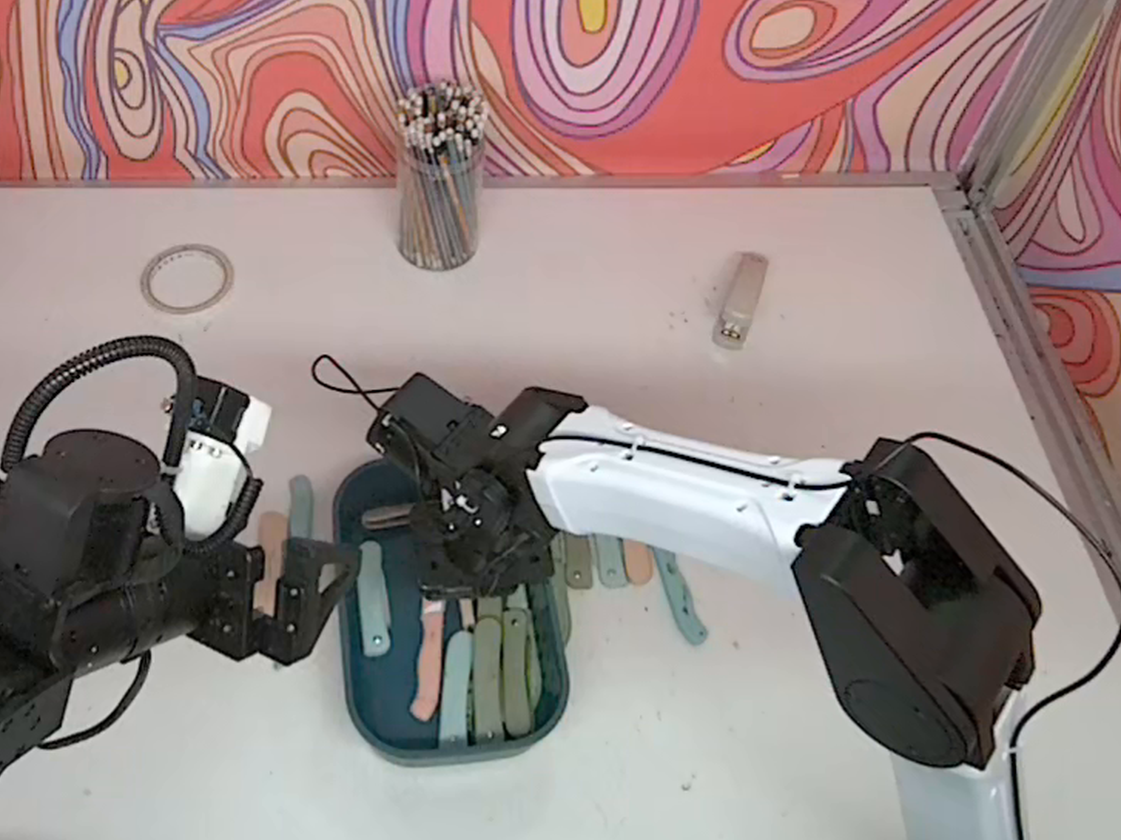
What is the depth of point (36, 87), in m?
1.170
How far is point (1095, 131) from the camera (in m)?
1.085
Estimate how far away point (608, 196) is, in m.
1.252
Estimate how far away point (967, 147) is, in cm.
125.2
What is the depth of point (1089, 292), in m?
1.088
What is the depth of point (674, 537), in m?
0.599
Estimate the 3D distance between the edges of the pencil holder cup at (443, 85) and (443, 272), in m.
0.197
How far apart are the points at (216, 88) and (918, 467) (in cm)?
82.8
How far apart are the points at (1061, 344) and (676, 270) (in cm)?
39.3
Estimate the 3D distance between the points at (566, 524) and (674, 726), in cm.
31.5
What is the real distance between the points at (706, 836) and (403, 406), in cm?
39.8
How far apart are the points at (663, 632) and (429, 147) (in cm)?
46.3
